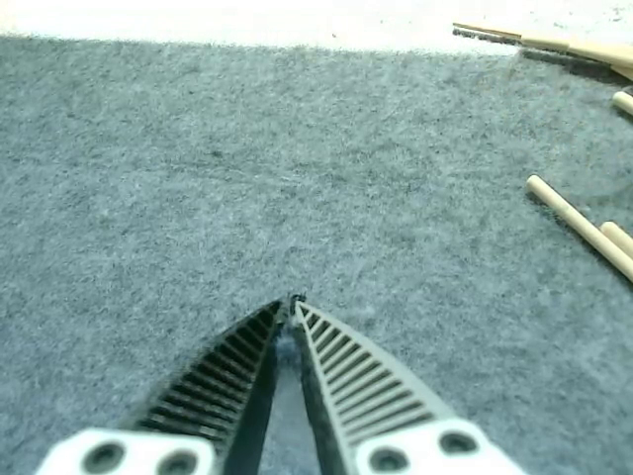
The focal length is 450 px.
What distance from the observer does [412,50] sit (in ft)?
0.758

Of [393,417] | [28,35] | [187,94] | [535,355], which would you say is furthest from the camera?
[28,35]

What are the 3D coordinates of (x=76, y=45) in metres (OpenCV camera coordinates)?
(-0.155, -0.124, 0.289)

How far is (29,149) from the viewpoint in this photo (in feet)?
0.827

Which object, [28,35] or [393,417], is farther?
[28,35]

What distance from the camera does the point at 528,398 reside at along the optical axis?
5.98 inches

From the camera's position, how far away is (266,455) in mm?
159

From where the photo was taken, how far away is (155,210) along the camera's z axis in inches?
8.54

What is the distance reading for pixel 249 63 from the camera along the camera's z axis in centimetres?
25.1

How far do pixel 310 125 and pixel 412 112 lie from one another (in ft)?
0.164

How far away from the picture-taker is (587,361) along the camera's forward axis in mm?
153

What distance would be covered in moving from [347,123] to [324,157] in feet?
0.073

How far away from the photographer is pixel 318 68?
238 millimetres

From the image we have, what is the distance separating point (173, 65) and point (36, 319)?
6.14 inches

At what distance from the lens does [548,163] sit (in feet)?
0.619

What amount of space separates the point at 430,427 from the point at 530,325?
10.3 centimetres

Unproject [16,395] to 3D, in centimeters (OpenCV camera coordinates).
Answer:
(-12.6, 6.6, 18.7)

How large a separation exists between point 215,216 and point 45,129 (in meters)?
0.130

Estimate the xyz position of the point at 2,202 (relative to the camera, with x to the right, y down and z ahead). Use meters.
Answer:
(-0.167, -0.019, 0.238)

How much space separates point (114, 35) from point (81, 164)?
102 millimetres

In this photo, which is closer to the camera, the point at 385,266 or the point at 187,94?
the point at 385,266

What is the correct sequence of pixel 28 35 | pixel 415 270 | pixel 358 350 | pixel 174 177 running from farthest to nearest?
pixel 28 35, pixel 174 177, pixel 415 270, pixel 358 350

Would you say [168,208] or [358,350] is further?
[168,208]
